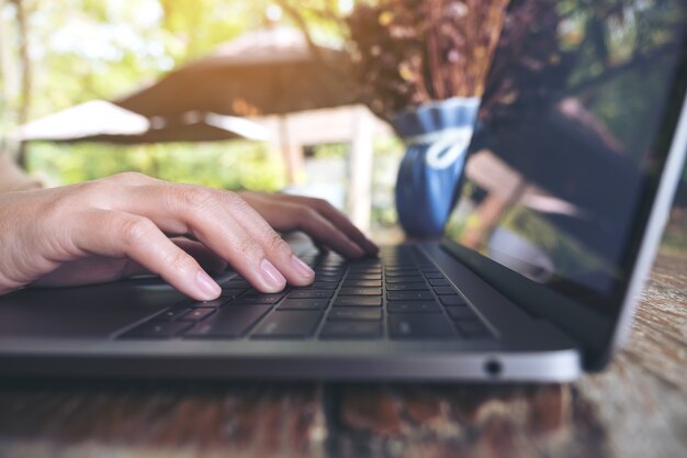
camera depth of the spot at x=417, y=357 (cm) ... 18
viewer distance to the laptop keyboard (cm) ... 22
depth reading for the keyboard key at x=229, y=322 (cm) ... 20
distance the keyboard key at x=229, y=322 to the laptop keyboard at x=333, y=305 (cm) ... 4
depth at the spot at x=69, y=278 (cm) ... 27
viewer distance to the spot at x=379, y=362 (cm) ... 18
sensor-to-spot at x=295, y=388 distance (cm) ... 18
